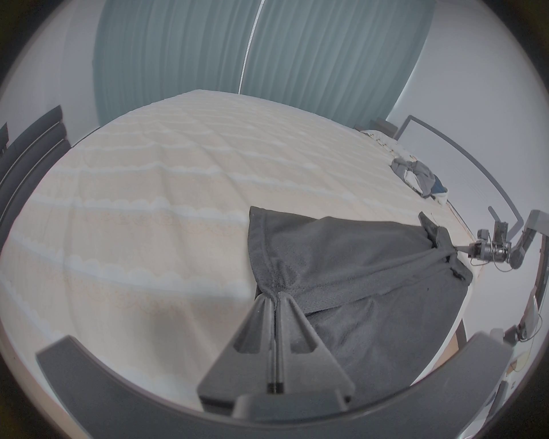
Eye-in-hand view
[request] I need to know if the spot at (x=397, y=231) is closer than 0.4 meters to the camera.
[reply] yep
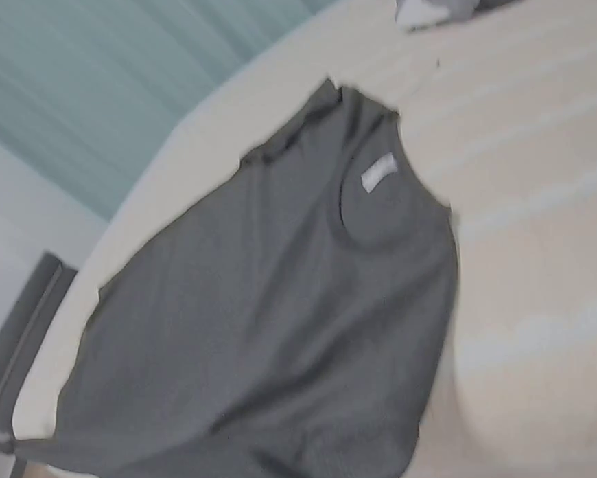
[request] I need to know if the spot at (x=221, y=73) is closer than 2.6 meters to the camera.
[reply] yep
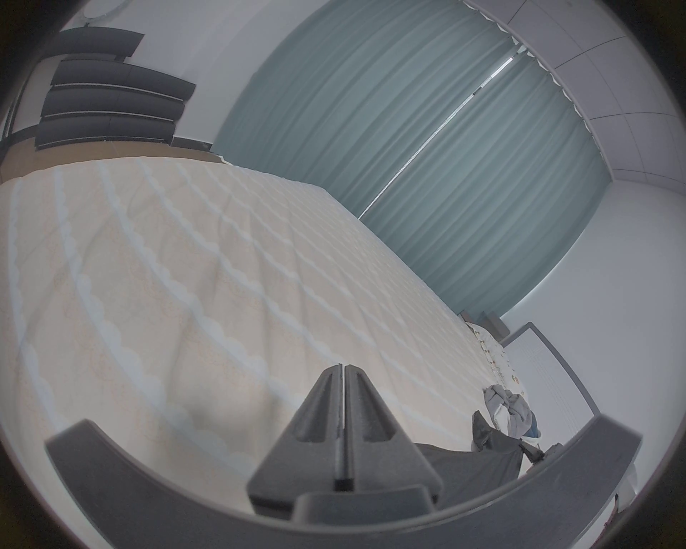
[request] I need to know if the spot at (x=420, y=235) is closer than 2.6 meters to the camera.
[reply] yep
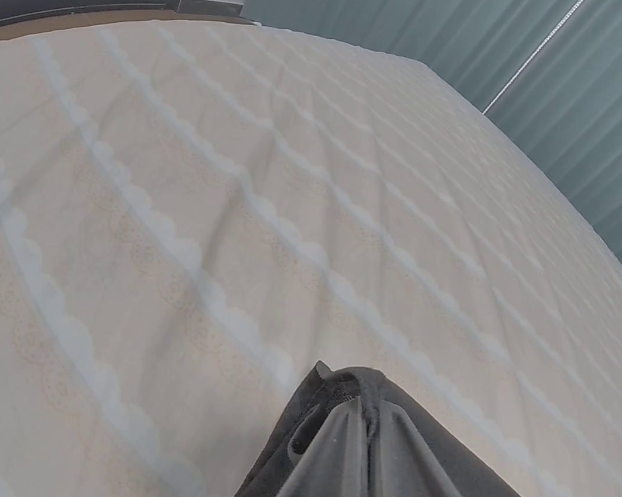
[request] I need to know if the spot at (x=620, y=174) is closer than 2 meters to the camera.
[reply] yep
